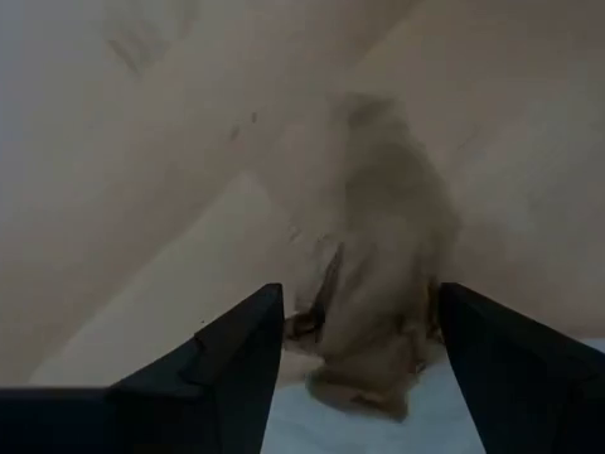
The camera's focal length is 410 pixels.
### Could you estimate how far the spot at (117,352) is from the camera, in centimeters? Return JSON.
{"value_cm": 13.1}

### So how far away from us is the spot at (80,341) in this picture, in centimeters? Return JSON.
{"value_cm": 13.3}

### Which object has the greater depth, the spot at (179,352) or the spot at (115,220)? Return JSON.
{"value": "spot at (115,220)"}

